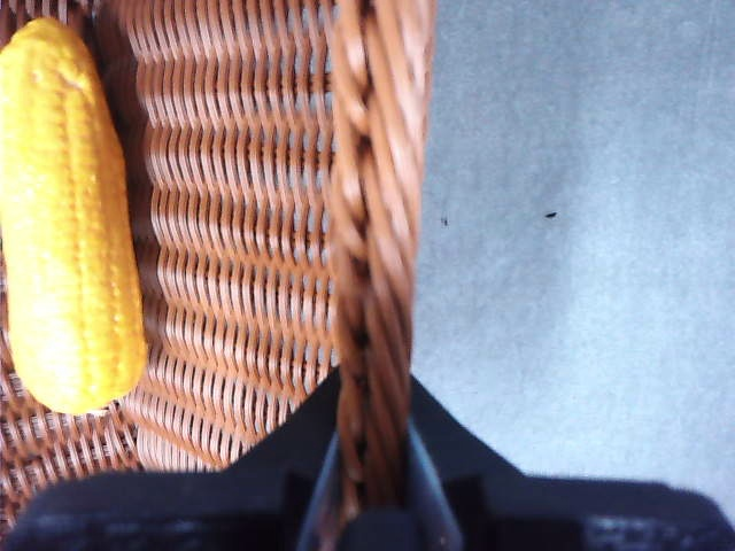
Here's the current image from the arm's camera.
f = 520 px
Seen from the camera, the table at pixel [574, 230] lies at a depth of 262 millimeters.
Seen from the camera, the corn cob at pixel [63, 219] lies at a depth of 177 millimeters.
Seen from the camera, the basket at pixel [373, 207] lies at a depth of 87 millimeters.
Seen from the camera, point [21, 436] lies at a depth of 226 millimeters.
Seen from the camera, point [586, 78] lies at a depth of 252 millimeters.
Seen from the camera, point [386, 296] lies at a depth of 89 millimeters.
